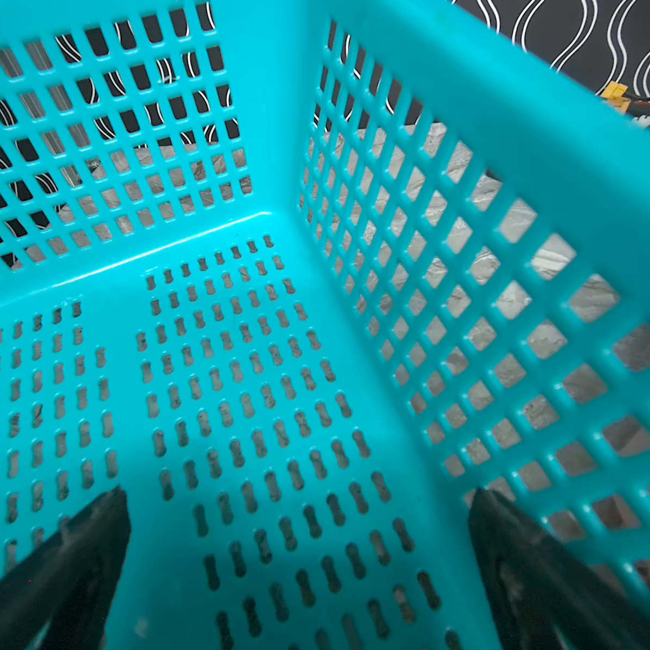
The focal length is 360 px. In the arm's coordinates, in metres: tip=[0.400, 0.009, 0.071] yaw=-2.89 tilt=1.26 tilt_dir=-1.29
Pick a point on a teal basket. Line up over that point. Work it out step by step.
Teal basket: at (144, 280)
Spot straight below the gripper: (314, 564)
Offset right in the picture ≈ -0.089 m
Offset up in the picture ≈ 0.120 m
Picture right, in the arm's axes = (cos(yaw), sin(yaw)) = (cos(-2.89), sin(-2.89)) = (-0.969, -0.249)
Picture up, in the arm's axes = (-sin(yaw), cos(yaw)) = (0.249, -0.969)
Move = offset right * picture right + offset up * picture up = -0.089 * (-0.969, -0.249) + 0.120 * (0.249, -0.969) = (0.116, -0.094) m
Goal = tip + move = (0.400, 0.009) + (0.116, -0.094) = (0.516, -0.085) m
Distance to move = sqrt(0.116^2 + (-0.094)^2) = 0.149 m
Lined up before the move (within 0.02 m)? 0.149 >= 0.02, so no
